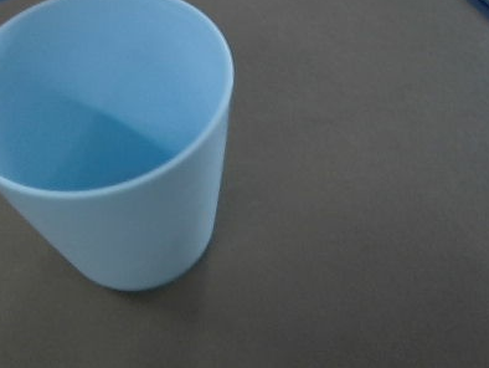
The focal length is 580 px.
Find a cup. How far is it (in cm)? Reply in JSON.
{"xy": [92, 102], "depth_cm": 20.3}
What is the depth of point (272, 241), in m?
0.21
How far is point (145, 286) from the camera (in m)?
0.20
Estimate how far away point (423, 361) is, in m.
0.18
